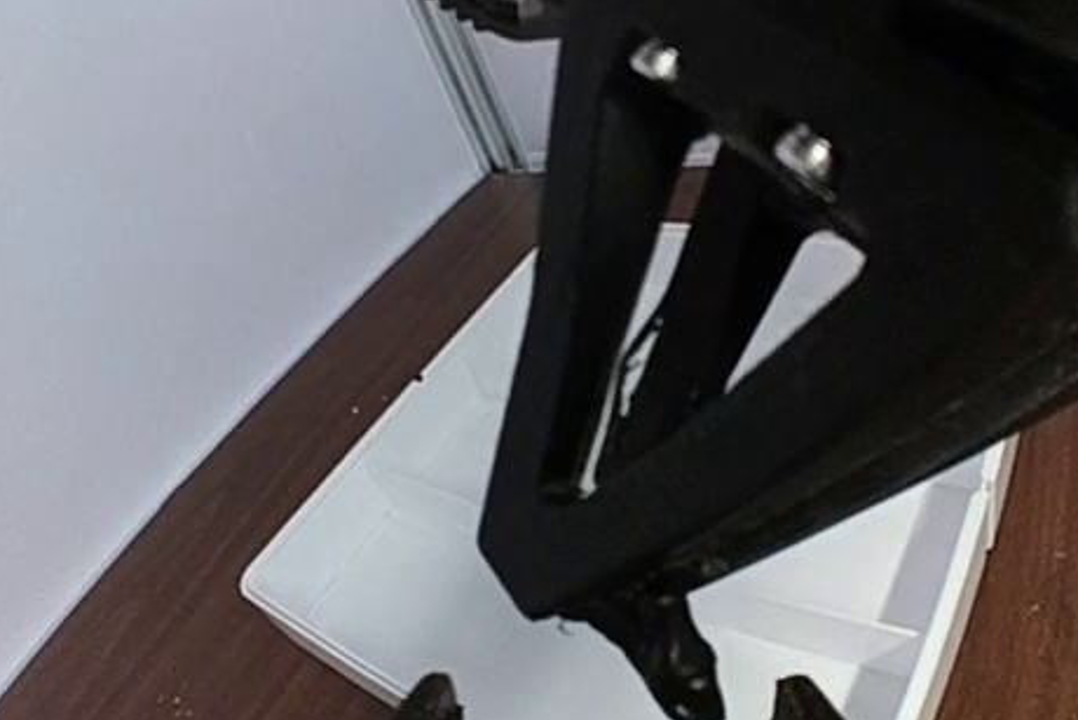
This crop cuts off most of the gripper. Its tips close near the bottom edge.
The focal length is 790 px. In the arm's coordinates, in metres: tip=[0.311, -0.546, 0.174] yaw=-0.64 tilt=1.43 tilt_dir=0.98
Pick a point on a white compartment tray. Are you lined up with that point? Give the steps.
White compartment tray: pixel (378, 580)
Going straight down, the gripper lands at: (617, 714)
Gap right in the image ≈ -0.161 m
Gap up in the image ≈ 0.162 m
Image right, in the arm's axes = (cos(yaw), sin(yaw)) = (cos(-0.64), sin(-0.64)) = (0.802, -0.597)
Image up, in the arm's axes = (-sin(yaw), cos(yaw)) = (0.597, 0.802)
Move = gap right · image right + gap up · image up = -0.161 · (0.802, -0.597) + 0.162 · (0.597, 0.802) = (-0.032, 0.226) m
Goal = tip + move = (0.311, -0.546) + (-0.032, 0.226) = (0.279, -0.320) m
Length of the move = √((-0.032)² + 0.226²) = 0.228 m
Lined up (within 0.02 m)? 0.228 ≥ 0.02, so no
